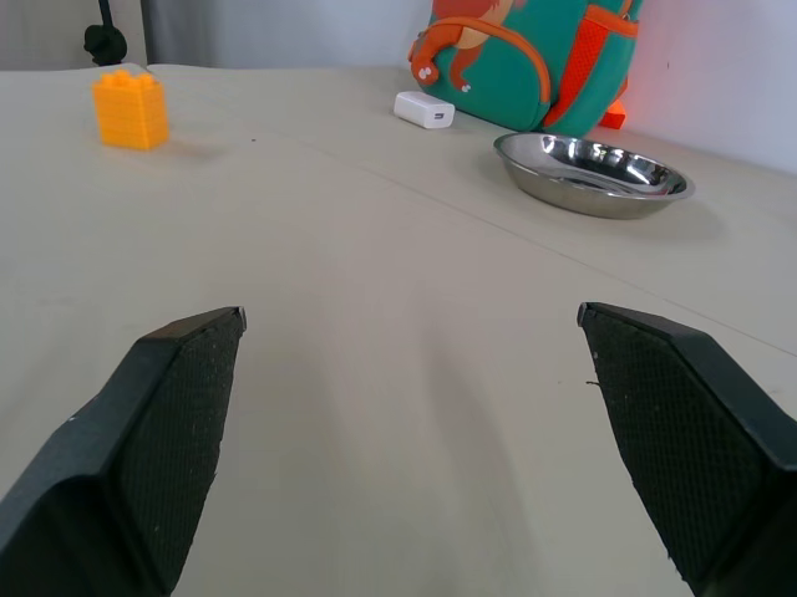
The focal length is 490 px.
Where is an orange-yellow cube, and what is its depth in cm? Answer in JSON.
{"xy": [131, 111], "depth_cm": 31.5}
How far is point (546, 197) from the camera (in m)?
0.352
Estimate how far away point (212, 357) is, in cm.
8.5
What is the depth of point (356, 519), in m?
0.125
